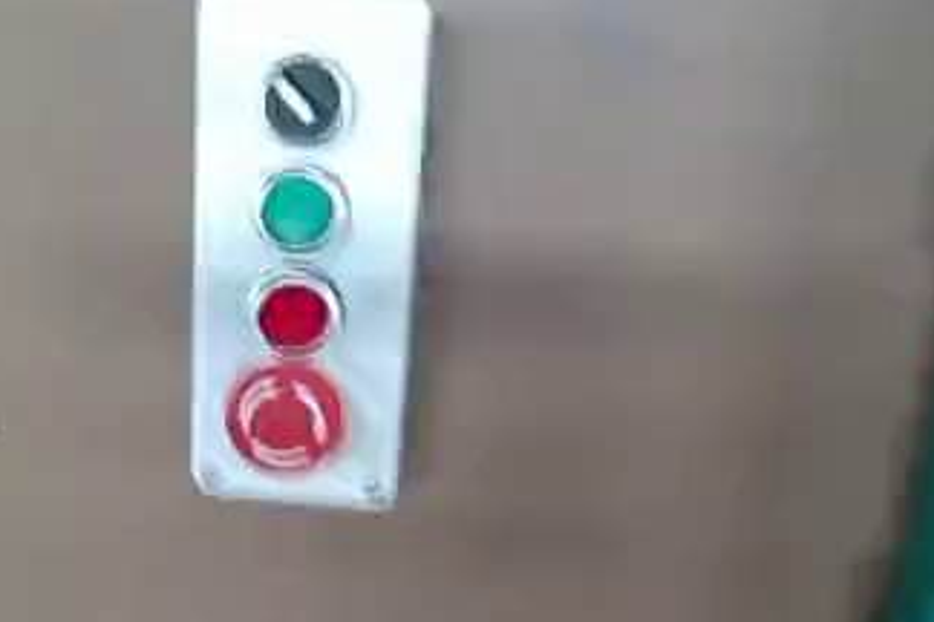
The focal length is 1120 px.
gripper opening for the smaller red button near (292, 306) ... 2.4 cm
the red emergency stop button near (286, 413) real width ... 3.9 cm
